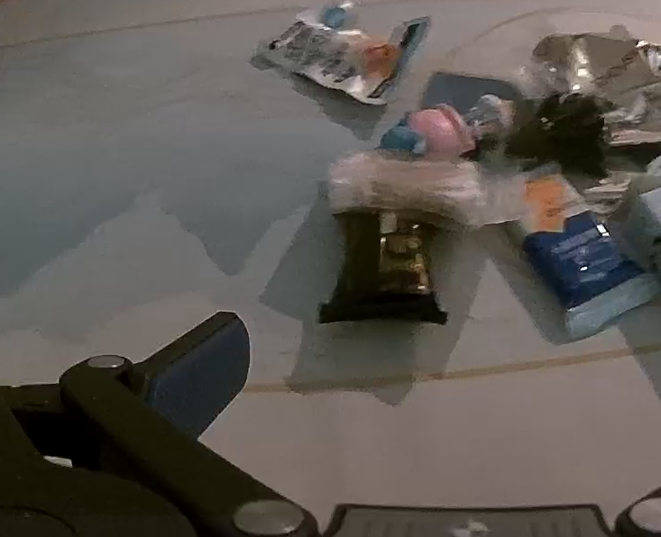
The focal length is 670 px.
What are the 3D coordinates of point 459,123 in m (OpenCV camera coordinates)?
(0.071, -0.080, 0.364)

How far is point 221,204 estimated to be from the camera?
38.9 centimetres

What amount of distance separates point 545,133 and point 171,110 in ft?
0.800

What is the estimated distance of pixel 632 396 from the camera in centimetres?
29.0

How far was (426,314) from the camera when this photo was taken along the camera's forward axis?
315 millimetres

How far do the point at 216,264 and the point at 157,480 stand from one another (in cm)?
29.3

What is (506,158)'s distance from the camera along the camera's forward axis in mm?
362

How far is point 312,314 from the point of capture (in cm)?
34.0

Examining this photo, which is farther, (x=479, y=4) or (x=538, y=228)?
(x=479, y=4)

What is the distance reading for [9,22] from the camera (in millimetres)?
529

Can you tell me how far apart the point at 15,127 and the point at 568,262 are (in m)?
0.386

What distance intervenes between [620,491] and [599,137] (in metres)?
0.197

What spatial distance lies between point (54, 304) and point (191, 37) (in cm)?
23.2

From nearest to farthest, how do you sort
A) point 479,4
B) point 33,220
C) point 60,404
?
point 60,404 < point 33,220 < point 479,4

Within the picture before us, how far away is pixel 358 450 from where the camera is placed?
29.8cm

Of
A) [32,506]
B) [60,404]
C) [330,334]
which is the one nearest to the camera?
[32,506]

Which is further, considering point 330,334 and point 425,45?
point 425,45

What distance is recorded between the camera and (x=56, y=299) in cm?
36.4

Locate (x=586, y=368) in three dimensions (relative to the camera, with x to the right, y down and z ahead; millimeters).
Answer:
(118, 50, 302)

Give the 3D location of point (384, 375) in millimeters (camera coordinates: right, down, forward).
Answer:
(24, 50, 316)

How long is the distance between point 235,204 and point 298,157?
49 mm

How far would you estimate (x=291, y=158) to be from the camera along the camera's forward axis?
401 millimetres
